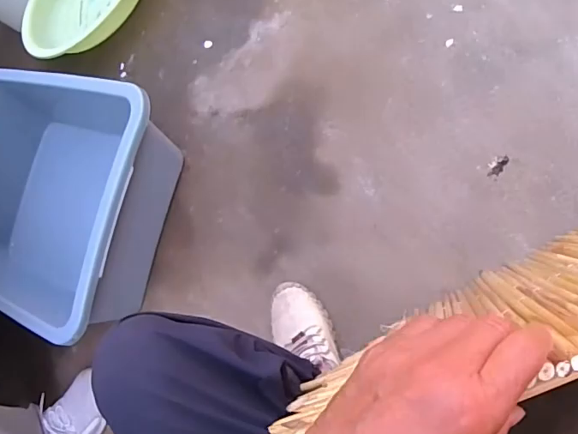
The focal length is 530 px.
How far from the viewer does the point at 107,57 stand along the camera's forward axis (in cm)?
107.1

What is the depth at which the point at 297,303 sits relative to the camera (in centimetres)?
76.3

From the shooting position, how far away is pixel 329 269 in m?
0.803

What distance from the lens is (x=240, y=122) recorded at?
90.7cm

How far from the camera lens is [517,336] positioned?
0.211m

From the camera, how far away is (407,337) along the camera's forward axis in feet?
0.770

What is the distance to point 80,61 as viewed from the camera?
110.7 cm

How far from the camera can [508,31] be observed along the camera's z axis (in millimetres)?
765

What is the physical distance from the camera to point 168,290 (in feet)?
2.931
